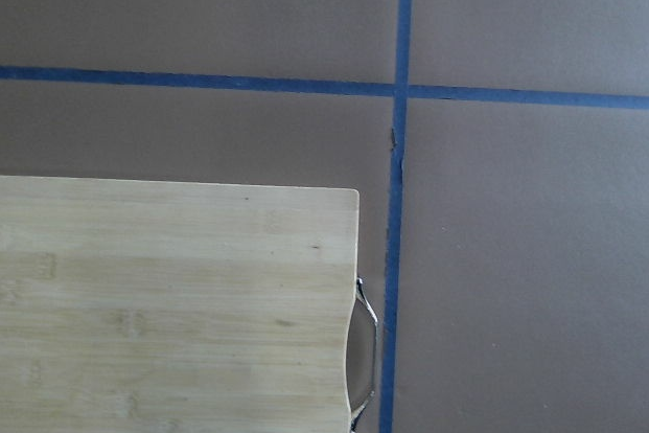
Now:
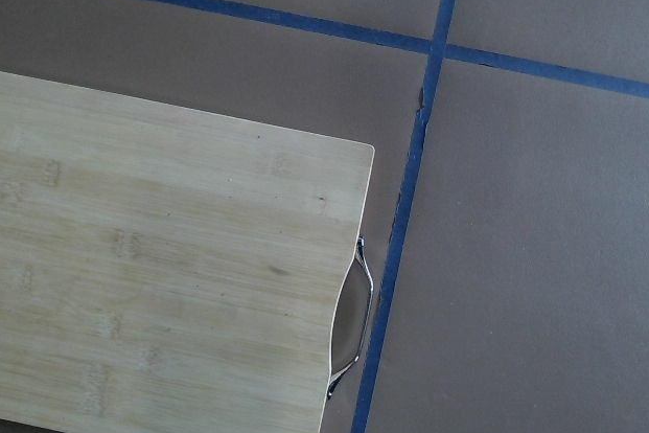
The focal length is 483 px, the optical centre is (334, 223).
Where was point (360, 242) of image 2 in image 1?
[358, 281]
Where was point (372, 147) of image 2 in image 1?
[356, 191]
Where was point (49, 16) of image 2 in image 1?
[21, 111]
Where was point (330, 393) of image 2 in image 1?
[353, 431]
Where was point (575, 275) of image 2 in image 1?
[560, 279]
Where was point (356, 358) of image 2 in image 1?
[372, 392]
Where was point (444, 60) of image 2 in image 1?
[408, 99]
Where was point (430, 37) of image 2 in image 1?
[392, 81]
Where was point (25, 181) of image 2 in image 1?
[21, 277]
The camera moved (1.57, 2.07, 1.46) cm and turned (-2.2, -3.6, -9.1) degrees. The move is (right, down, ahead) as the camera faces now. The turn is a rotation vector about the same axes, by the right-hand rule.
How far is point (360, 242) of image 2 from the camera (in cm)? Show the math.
In image 1: (358, 281)
Lens distortion: small
Corrected for the turn = (358, 281) rotated by (2.2, 3.6, 9.1) degrees = (380, 268)
Parallax in y = 268 - 242 = 26 px
Pixels from centre = 268 - 223 = 45 px
Depth = (focal length * move down - pixels from centre * move ahead) / parallax = (483 * 2.07 - 45 * 1.46) / 26 = (999.81 - 65.7) / 26 = 934.11 / 26 = 35.9 cm
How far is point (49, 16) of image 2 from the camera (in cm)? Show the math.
In image 1: (21, 111)
Lens distortion: small
Corrected for the turn = (21, 111) rotated by (2.2, 3.6, 9.1) degrees = (81, 51)
Parallax in y = 51 - 16 = 35 px
Pixels from centre = 51 - 223 = -172 px
Depth = (focal length * move down - pixels from centre * move ahead) / parallax = (483 * 2.07 - (-172) * 1.46) / 35 = (999.81 - (-251.12)) / 35 = 1250.93 / 35 = 35.7 cm
